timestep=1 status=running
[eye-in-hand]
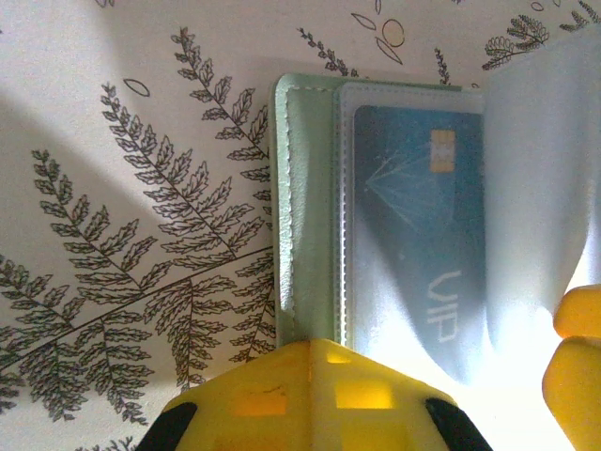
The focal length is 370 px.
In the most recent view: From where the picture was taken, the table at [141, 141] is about 0.08m away.
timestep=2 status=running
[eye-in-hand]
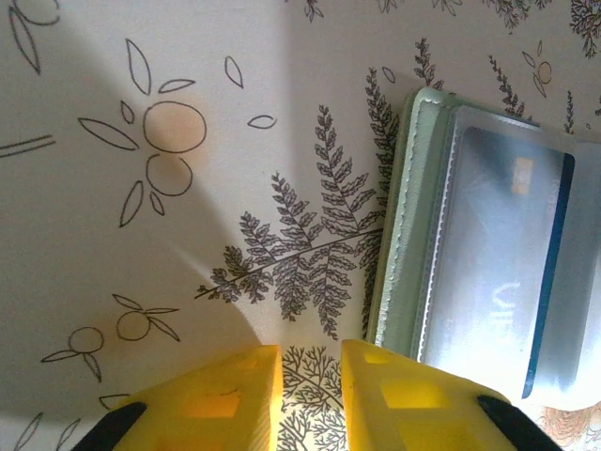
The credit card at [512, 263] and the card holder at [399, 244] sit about 0.04m from each other.
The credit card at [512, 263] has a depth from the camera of 0.11m.
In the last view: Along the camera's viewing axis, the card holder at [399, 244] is 0.10m out.
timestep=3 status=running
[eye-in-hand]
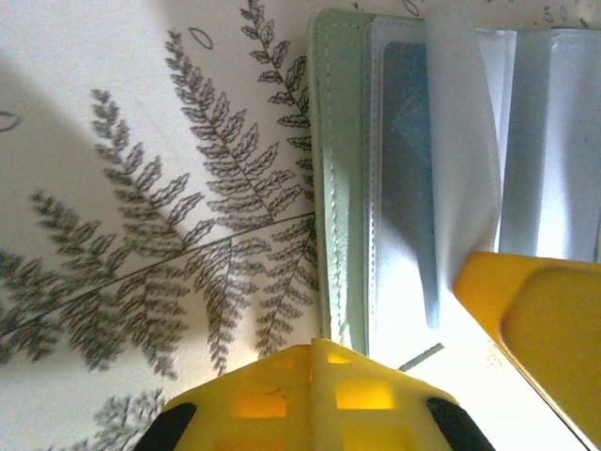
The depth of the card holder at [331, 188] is 0.09m.
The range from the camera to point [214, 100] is 0.08m.
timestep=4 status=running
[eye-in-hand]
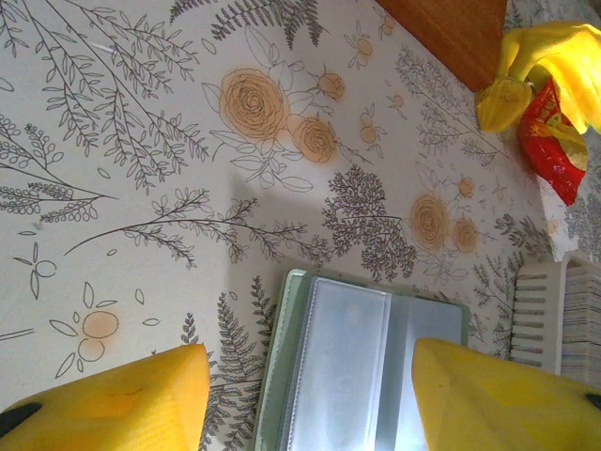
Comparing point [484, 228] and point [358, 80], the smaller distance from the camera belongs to point [358, 80].
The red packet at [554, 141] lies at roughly 0.31m from the camera.
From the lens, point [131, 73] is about 0.17m away.
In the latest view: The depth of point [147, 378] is 0.07m.
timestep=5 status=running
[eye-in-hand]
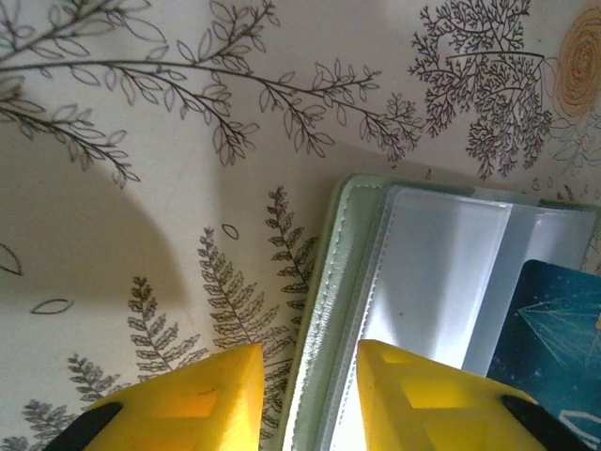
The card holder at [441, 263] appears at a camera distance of 0.12m.
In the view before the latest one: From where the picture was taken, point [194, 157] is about 0.18m away.
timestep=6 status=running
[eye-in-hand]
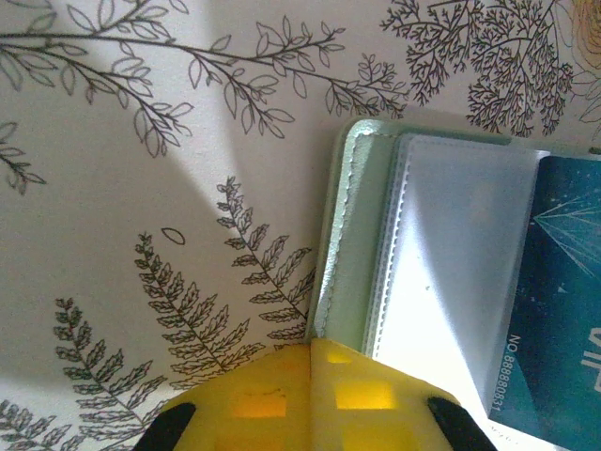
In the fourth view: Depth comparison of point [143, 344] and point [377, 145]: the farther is point [377, 145].
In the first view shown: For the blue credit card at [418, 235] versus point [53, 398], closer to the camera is point [53, 398].
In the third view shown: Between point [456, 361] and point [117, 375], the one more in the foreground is point [117, 375].
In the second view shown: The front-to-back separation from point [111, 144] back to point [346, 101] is 0.02m.
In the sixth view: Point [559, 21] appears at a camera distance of 0.11m.
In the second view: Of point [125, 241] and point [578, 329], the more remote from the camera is point [578, 329].
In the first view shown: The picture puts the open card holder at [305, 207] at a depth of 0.09m.
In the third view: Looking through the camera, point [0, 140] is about 0.06m away.
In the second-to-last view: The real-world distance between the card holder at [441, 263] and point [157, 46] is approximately 0.10m.
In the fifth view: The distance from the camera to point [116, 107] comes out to 0.07m.
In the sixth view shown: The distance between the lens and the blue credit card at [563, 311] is 0.10m.
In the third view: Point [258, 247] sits 0.09m from the camera.
